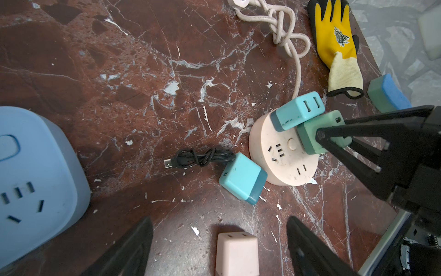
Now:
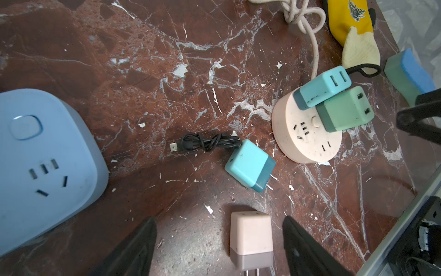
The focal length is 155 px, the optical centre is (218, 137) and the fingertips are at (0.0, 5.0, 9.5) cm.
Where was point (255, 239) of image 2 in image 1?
[241, 263]
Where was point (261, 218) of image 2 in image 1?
[248, 240]
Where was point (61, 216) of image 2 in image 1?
[33, 245]
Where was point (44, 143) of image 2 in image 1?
[21, 164]
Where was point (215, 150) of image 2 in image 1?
[206, 167]
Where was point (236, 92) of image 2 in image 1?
[227, 110]
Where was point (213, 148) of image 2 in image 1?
[207, 162]
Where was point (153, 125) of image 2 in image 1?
[141, 143]
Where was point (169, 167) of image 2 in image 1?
[155, 186]
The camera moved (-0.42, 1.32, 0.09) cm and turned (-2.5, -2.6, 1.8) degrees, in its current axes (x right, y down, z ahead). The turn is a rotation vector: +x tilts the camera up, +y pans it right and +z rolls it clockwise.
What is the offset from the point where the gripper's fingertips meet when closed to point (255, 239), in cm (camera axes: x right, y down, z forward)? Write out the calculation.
Same point in image 1: (241, 263)
Lens distortion: small
With the camera's turn undone = (241, 263) rotated by (2.5, 2.6, -1.8) degrees = (251, 252)
Shift in y = 252 - 239 = 13 px
Pixels from centre = 252 - 137 = 115 px
Depth = (focal length * move down - pixels from centre * move ahead) / shift = (155 * 1.32 - 115 * 0.09) / 13 = (204.6 - 10.35) / 13 = 194.25 / 13 = 14.9 cm
Right of the camera: about 3.6 cm
Down from the camera: about 9.2 cm
From the fingertips = (right, down, depth) - fingertips = (3.6, 9.2, 14.9) - (0.0, 5.0, 9.5) = (3.6, 4.2, 5.4) cm
Is that point where the fingertips would close? no
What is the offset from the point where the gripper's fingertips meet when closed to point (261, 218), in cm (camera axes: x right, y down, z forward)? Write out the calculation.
Same point in image 1: (248, 240)
Lens distortion: small
With the camera's turn undone = (248, 240) rotated by (2.5, 2.6, -1.8) degrees = (258, 230)
Shift in y = 230 - 218 = 12 px
Pixels from centre = 230 - 137 = 93 px
Depth = (focal length * move down - pixels from centre * move ahead) / shift = (155 * 1.32 - 93 * 0.09) / 12 = (204.6 - 8.37) / 12 = 196.23 / 12 = 16.4 cm
Right of the camera: about 4.6 cm
Down from the camera: about 8.0 cm
From the fingertips = (right, down, depth) - fingertips = (4.6, 8.0, 16.4) - (0.0, 5.0, 9.5) = (4.6, 3.0, 6.9) cm
Is that point where the fingertips would close? no
